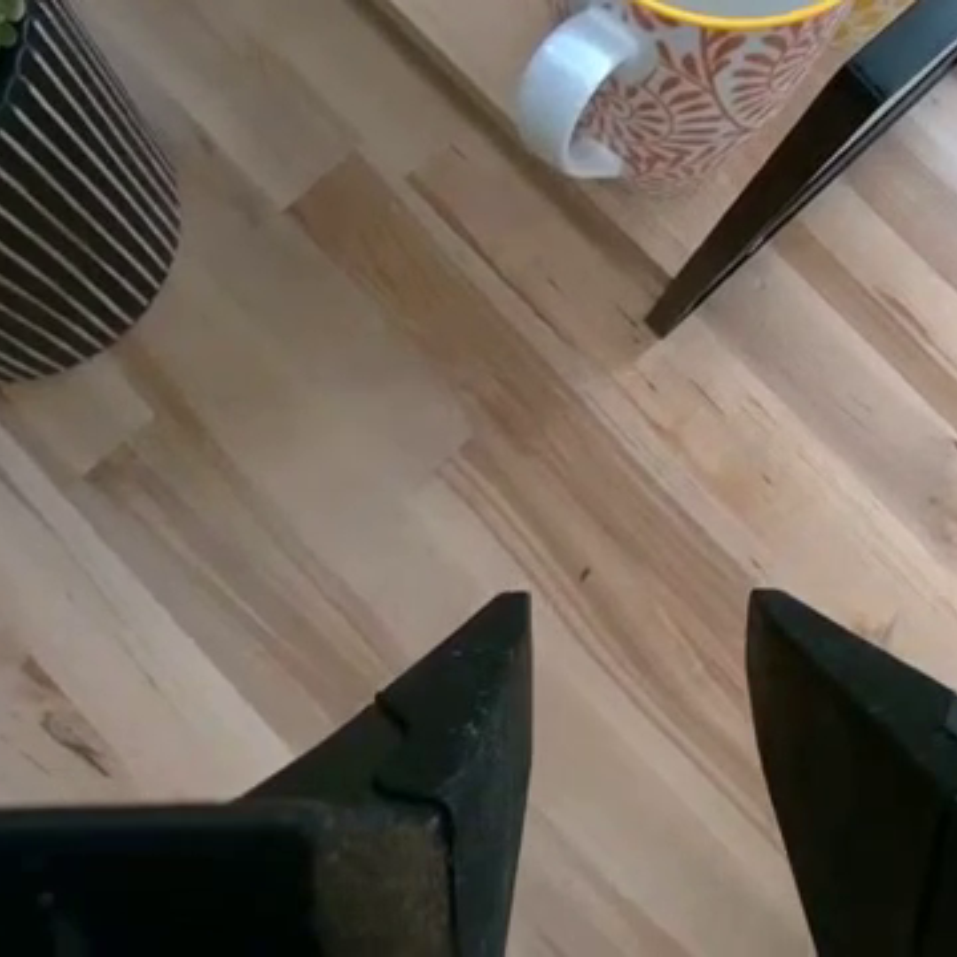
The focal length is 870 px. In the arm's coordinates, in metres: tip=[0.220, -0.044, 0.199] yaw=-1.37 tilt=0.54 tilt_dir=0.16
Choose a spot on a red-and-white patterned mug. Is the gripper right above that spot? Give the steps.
Red-and-white patterned mug: at (655, 78)
Spot straight below the gripper: (582, 636)
Error right in the picture: about 0.013 m
Error up in the picture: about 0.137 m
Picture right, in the arm's axes = (cos(yaw), sin(yaw)) = (cos(-1.37), sin(-1.37)) = (0.199, -0.980)
Picture up, in the arm's axes = (-sin(yaw), cos(yaw)) = (0.980, 0.199)
Move = error right * picture right + error up * picture up = 0.013 * (0.199, -0.980) + 0.137 * (0.980, 0.199) = (0.137, 0.015) m
New position = tip + move = (0.220, -0.044) + (0.137, 0.015) = (0.357, -0.029) m
Length of the move = sqrt(0.137^2 + 0.015^2) = 0.138 m
Lined up (within 0.02 m)? 0.138 >= 0.02, so no
